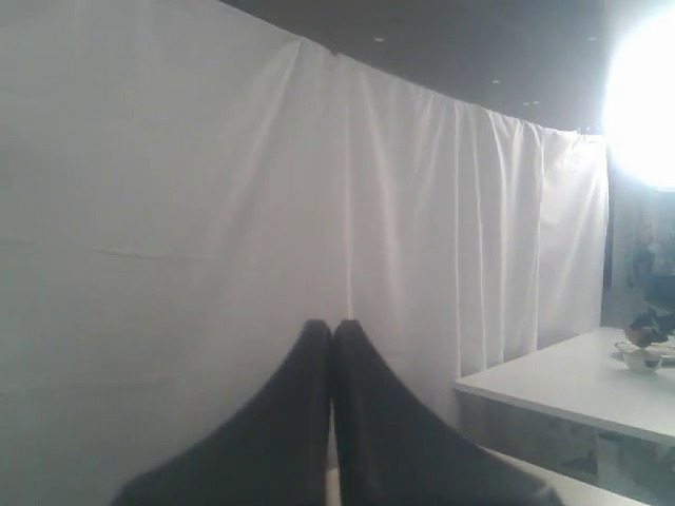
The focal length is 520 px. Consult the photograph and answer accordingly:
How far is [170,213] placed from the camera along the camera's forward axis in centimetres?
107.4

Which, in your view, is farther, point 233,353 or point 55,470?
point 233,353

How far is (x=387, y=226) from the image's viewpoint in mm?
1637

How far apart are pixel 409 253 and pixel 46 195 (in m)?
1.118

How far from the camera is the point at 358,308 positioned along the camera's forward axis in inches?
59.41

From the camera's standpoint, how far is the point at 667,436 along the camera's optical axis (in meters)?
1.442

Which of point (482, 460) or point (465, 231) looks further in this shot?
point (465, 231)

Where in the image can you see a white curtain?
(159,157)

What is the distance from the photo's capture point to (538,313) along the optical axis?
2445 mm

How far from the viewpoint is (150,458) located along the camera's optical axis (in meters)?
1.032

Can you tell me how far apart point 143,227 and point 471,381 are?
139.5cm

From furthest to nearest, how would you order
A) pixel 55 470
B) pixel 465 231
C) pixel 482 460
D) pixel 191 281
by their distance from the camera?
pixel 465 231
pixel 191 281
pixel 55 470
pixel 482 460

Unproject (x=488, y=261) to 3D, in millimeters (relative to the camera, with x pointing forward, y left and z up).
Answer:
(2126, -626, -132)

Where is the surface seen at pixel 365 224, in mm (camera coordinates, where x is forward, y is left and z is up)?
(1550, -89, 17)

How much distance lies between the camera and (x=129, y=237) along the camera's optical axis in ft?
3.313

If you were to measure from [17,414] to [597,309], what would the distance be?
2.953 m

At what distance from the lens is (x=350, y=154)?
4.948 ft

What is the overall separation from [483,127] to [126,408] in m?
1.688
